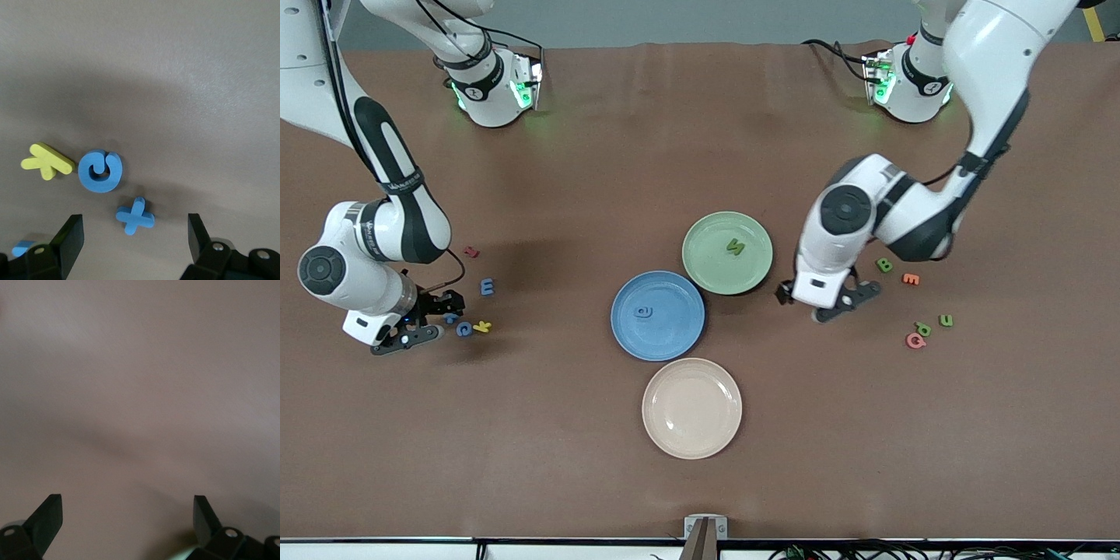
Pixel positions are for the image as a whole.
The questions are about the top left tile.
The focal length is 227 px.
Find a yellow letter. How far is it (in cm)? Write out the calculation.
Position in the image: (47, 162)
Endpoints: (42, 176), (56, 150)
Apparent span = sqrt((56 - 42)^2 + (176 - 150)^2) = 30 px
Actual span: about 2.2 cm
Distance = focal length * actual span / apparent span = 227 * 2.2 / 30 = 16.6 cm
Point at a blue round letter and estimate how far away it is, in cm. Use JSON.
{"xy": [99, 170], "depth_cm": 16.4}
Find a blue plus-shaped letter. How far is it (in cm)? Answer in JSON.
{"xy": [135, 215], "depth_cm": 17.1}
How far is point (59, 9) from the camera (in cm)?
14.7
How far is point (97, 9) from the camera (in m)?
0.15
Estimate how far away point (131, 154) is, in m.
0.17
